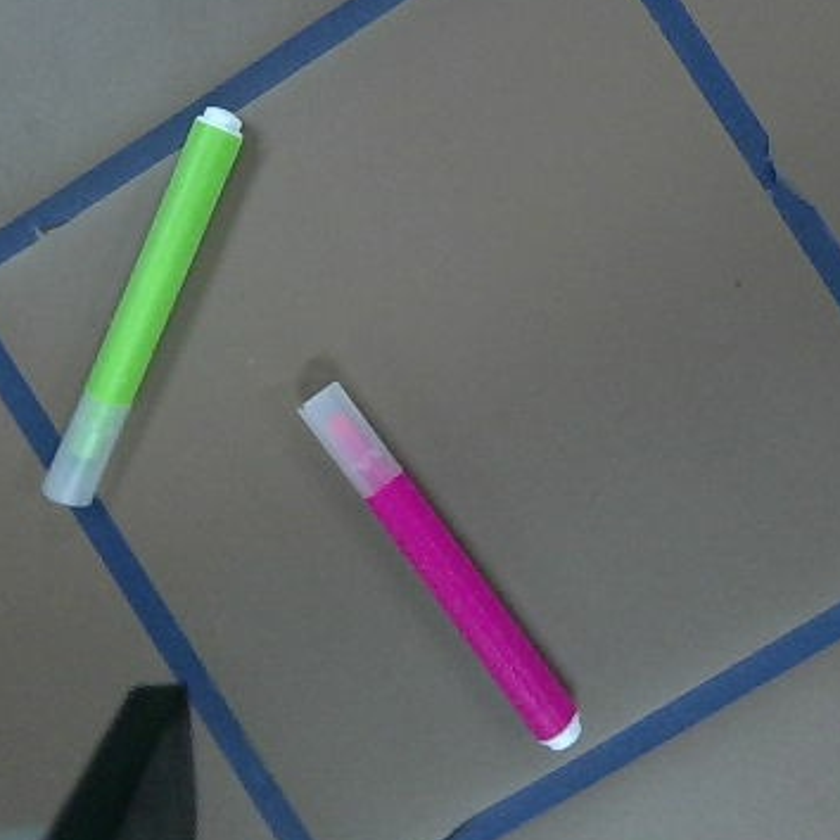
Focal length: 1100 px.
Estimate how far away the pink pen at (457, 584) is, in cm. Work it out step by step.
Physical size ≈ 13.2 cm
Endpoints: (318, 395), (573, 743)
Size in pixels = sqrt((573 - 318)^2 + (743 - 395)^2) = 431 px
Distance from the camera = focal length * physical size / size in pixels = 1100 * 13.2 / 431 = 33.7 cm
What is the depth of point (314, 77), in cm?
34.8
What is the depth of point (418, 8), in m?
0.345
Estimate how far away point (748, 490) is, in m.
0.340
